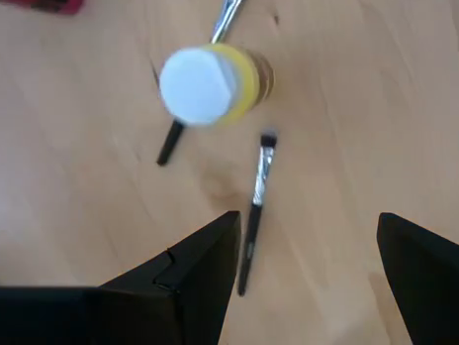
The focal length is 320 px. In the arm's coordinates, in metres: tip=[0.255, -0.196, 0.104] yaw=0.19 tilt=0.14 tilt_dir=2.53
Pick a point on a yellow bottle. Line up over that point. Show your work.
Yellow bottle: at (204, 81)
Where the gripper would land: (310, 157)
Error right in the picture ~ -0.037 m
Error up in the picture ~ 0.048 m
Picture right, in the arm's axes = (cos(yaw), sin(yaw)) = (cos(0.19), sin(0.19)) = (0.982, 0.189)
Picture up, in the arm's axes = (-sin(yaw), cos(yaw)) = (-0.189, 0.982)
Move = error right * picture right + error up * picture up = -0.037 * (0.982, 0.189) + 0.048 * (-0.189, 0.982) = (-0.045, 0.040) m
New position = tip + move = (0.255, -0.196) + (-0.045, 0.040) = (0.210, -0.156) m
Length of the move = sqrt((-0.045)**2 + 0.040**2) = 0.060 m
Lined up already (within 0.02 m)? 0.060 >= 0.02, so no
